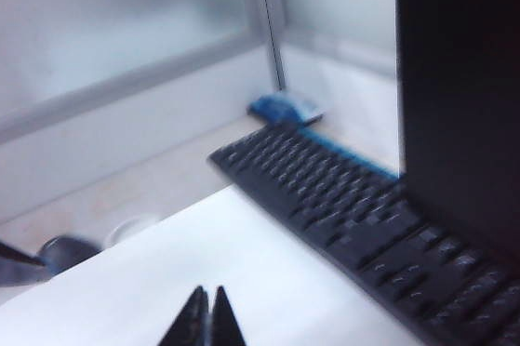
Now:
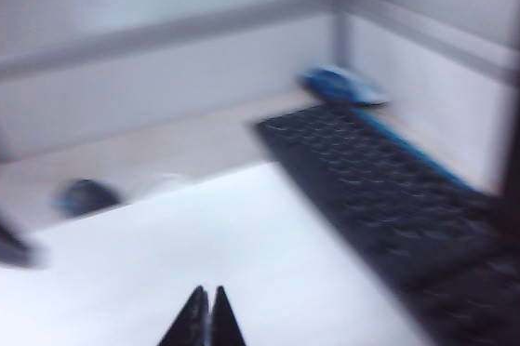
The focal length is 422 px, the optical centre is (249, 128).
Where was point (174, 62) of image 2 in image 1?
[126, 111]
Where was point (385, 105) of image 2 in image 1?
[320, 117]
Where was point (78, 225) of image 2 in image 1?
[62, 276]
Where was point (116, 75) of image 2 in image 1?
[73, 132]
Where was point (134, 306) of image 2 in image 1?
[128, 334]
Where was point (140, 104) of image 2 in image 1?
[100, 155]
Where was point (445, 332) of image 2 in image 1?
[387, 294]
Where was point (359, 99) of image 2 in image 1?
[299, 116]
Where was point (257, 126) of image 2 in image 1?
[212, 155]
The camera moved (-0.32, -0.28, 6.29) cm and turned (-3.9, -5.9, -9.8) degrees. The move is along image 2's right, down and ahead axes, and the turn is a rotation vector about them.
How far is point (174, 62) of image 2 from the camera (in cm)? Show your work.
Same point in image 1: (126, 111)
Lens distortion: small
With the camera's turn undone = (126, 111) rotated by (3.9, 5.9, 9.8) degrees = (178, 66)
Shift in x = 178 − 174 = 4 px, too small to triangulate
Estimated depth ≈ 66.2 cm
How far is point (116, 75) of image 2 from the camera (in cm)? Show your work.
Same point in image 1: (73, 132)
Lens distortion: small
With the camera's turn undone = (73, 132) rotated by (3.9, 5.9, 9.8) degrees = (126, 78)
Shift in x = 126 − 116 = 10 px
Pixels from centre = 126 − 249 = -123 px
Depth = (focal length × move right − pixels from centre × move ahead) ÷ shift = (422 × (-0.32) − (-123) × 6.29) ÷ 10 = (-135.04 − (-773.67)) ÷ 10 = 638.63 ÷ 10 = 63.9 cm
